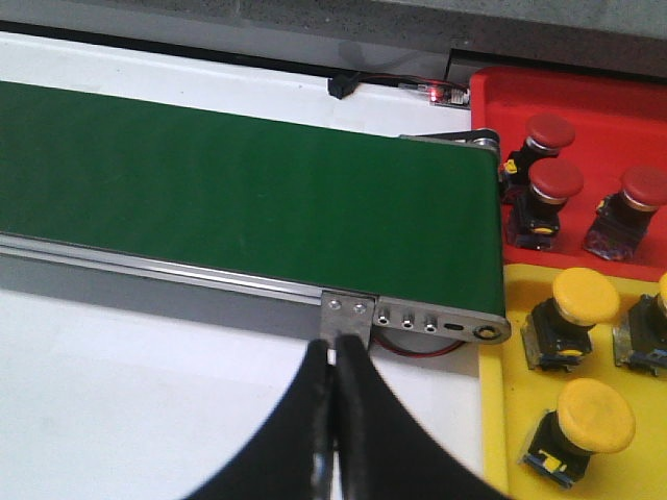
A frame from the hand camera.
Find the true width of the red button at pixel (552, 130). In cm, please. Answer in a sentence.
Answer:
From the image, the width of the red button at pixel (552, 130) is estimated at 3.6 centimeters.
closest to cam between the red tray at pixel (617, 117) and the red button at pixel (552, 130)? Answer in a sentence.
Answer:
Comparing the red tray at pixel (617, 117) with the red button at pixel (552, 130), the nearer to the camera is the red button.
